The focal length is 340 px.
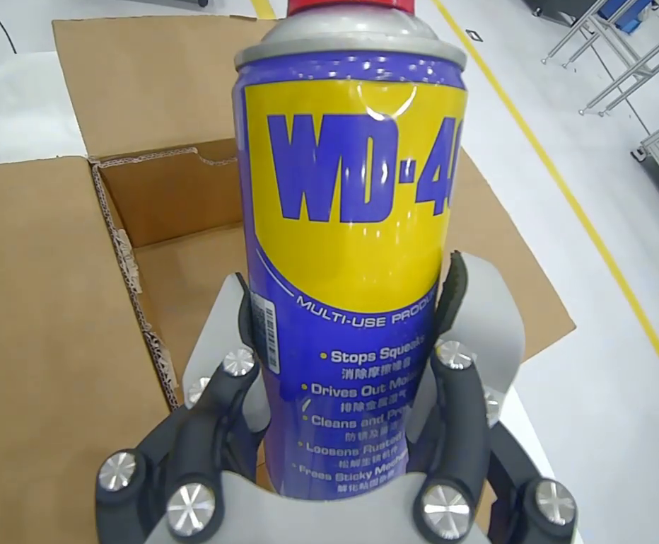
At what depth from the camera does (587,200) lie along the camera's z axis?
1.989 m

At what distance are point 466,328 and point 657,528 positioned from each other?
81.22 inches

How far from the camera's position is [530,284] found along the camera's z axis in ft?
1.070

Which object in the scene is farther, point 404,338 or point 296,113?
point 404,338

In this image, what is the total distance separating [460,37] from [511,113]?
2.222ft

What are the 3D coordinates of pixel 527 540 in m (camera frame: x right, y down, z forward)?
(0.038, 0.051, 0.059)

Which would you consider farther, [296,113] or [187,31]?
[187,31]

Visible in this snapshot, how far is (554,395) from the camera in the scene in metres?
1.328

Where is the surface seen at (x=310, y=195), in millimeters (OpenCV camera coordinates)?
(-5, -18, 80)

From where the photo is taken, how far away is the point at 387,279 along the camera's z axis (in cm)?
8.8

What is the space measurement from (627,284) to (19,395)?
2.458 m

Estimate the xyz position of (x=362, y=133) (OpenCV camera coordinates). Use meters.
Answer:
(0.006, -0.030, 0.073)

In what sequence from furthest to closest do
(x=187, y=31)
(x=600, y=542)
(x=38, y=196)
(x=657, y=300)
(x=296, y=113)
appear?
(x=657, y=300), (x=600, y=542), (x=187, y=31), (x=38, y=196), (x=296, y=113)

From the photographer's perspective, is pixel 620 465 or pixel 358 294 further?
pixel 620 465

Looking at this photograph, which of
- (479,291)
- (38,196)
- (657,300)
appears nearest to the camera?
(479,291)

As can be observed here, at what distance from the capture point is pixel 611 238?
1924 mm

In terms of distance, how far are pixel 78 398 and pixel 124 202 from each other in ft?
0.647

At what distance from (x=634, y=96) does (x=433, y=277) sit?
4.333 m

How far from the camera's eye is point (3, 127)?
40.9 cm

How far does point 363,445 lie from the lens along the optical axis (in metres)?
0.106

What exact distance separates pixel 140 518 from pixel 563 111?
311.0 cm

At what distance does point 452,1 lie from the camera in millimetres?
2471

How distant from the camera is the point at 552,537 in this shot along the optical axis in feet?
0.195
